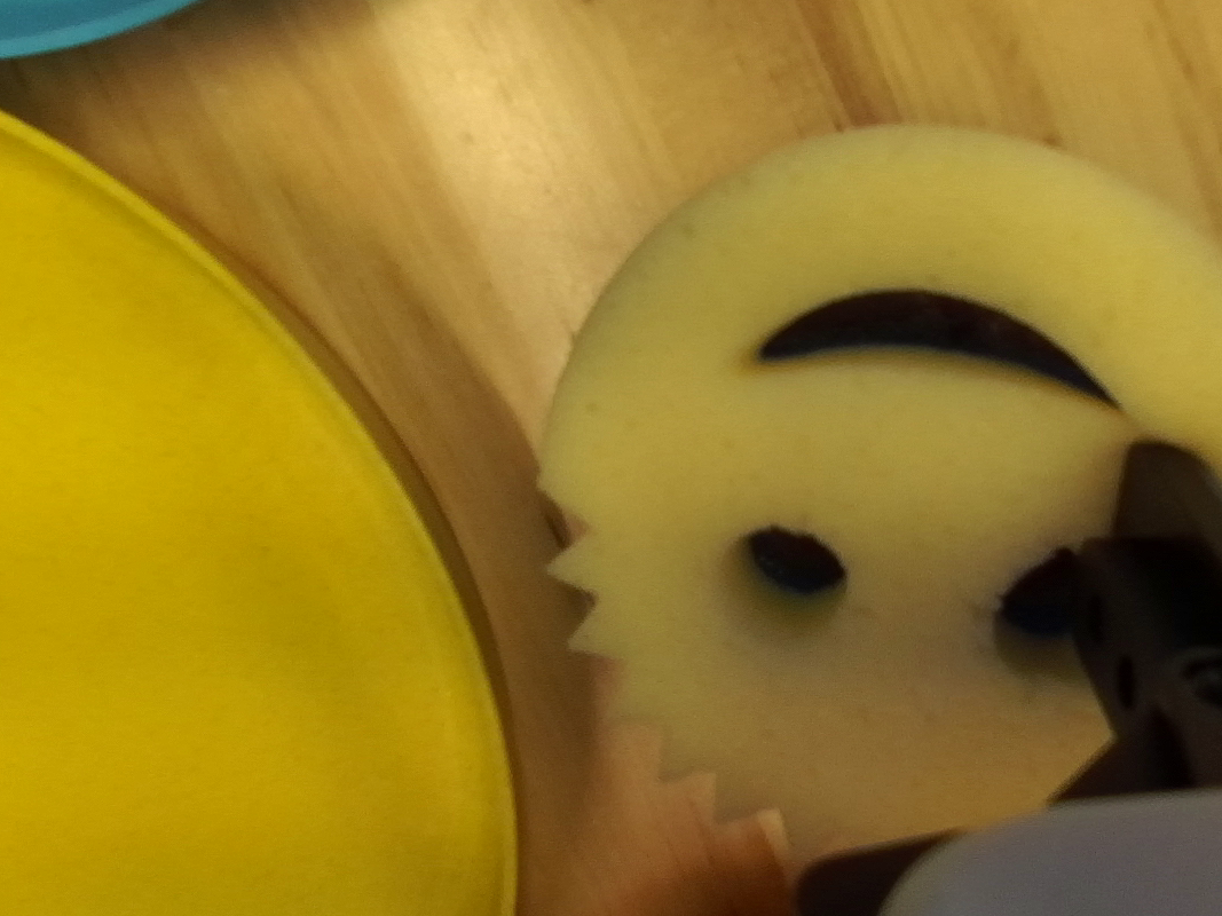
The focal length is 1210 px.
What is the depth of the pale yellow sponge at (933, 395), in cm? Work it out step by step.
Actual size ≈ 9.7 cm
Edge pixels: (685, 768), (1088, 164)
Size in pixels = √((1088 - 685)² + (768 - 164)²) = 726 px
Depth = focal length · actual size / size in pixels = 1210 · 9.7 / 726 = 16.2 cm
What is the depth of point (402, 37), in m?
0.192
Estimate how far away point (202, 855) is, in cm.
25.8
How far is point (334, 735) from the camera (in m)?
0.239
